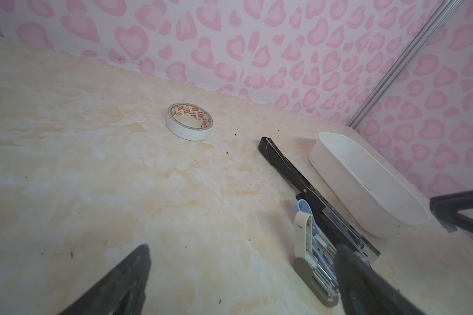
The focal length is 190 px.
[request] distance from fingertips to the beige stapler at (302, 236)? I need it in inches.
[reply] 7.1 in
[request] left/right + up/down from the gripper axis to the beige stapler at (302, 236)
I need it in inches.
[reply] right 3.2 in / down 4.6 in
